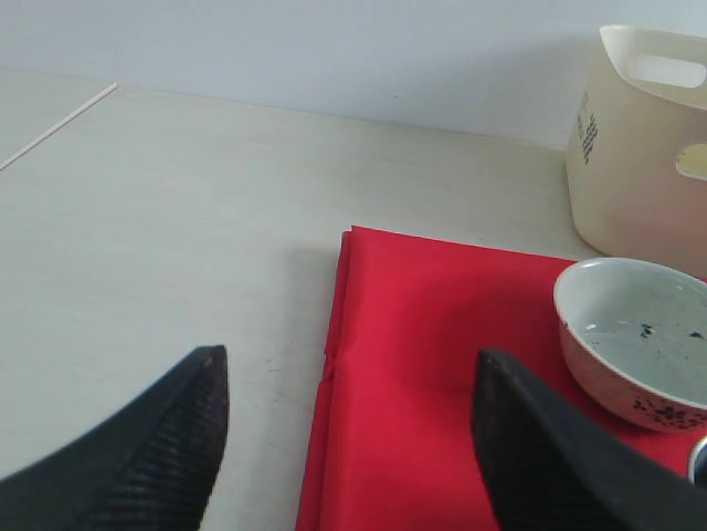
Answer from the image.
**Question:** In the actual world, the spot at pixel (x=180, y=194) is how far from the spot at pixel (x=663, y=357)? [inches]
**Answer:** Approx. 15.8 in.

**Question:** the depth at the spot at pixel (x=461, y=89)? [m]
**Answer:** Approx. 0.635 m.

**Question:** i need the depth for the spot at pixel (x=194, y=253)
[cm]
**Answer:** Approx. 42.7 cm.

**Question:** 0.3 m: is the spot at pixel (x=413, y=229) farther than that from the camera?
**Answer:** Yes.

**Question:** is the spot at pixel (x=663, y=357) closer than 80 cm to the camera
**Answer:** Yes.

